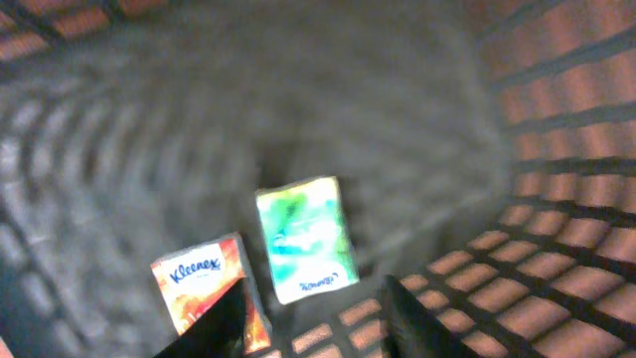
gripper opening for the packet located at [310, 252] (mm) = 56
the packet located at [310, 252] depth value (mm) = 220
